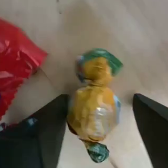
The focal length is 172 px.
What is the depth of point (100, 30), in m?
0.099
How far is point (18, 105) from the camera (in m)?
0.110
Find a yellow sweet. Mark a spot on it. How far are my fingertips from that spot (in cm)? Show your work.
Where the fingertips would meet: at (105, 103), depth ≈ 10.9 cm
Yellow sweet: at (94, 102), depth ≈ 8.3 cm
Ahead = object depth - fingertip depth = 8.3 - 10.9 = -2.6 cm
Right of the fingertips ≈ -0.8 cm
Down from the fingertips ≈ -0.5 cm
Total distance = √(ahead² + right² + down²) = √((-2.6)² + (-0.8)² + (-0.5)²) = 2.8 cm
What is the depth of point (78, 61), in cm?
8.9
